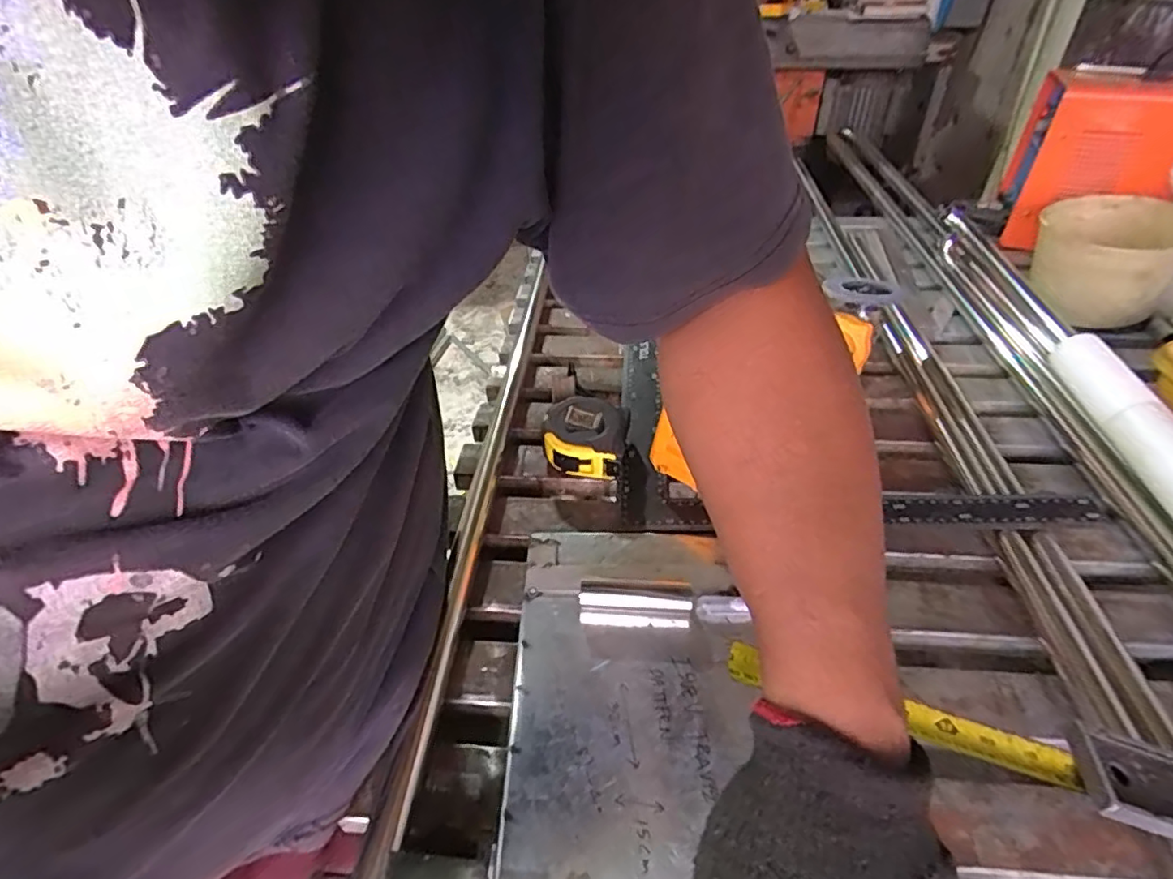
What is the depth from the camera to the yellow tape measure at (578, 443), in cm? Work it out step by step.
Opposite edges: (583, 395), (584, 479)
Physical span parallel to the image plane ≈ 8.5 cm
Span in pixels = sqrt((584 - 583)^2 + (479 - 395)^2) = 84 px
Focal length ≈ 590 px
Depth = focal length * physical span / span in pixels = 590 * 8.5 / 84 = 59.7 cm
